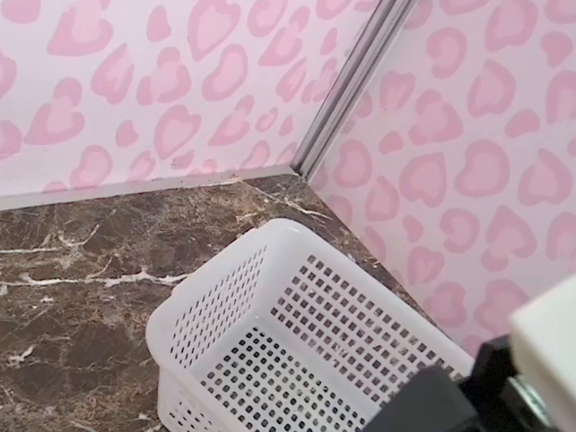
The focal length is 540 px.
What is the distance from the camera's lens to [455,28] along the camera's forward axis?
2.721 feet

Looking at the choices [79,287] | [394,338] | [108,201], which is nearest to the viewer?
[79,287]

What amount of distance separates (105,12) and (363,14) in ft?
1.344

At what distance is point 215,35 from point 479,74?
0.359 metres

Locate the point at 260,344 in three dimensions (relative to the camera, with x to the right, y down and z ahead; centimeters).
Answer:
(-3.2, 13.0, 58.0)

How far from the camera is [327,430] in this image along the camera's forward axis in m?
0.536

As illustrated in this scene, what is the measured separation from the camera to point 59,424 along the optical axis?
0.401 metres

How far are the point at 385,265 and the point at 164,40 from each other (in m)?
0.485

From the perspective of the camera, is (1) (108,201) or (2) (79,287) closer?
(2) (79,287)

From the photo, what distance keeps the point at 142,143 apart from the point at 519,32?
47.9 cm

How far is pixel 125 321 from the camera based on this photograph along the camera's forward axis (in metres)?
0.515

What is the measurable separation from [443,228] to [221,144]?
0.341 m

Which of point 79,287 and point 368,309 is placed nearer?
point 79,287

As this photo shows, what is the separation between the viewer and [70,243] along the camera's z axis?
55.7cm

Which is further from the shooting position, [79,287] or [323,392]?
[323,392]

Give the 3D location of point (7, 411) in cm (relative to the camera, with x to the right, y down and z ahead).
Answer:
(-22.3, 14.4, 38.6)

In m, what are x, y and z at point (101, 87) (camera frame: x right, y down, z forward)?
(-0.207, -0.130, 0.598)

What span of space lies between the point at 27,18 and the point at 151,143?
0.759 feet

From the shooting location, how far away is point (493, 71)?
2.641ft

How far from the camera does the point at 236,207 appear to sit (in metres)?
0.761

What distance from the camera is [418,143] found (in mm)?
873

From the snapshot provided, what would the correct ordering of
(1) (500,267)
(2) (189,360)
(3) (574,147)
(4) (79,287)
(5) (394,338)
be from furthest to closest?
1. (1) (500,267)
2. (3) (574,147)
3. (5) (394,338)
4. (4) (79,287)
5. (2) (189,360)

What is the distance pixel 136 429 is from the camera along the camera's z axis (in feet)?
1.425
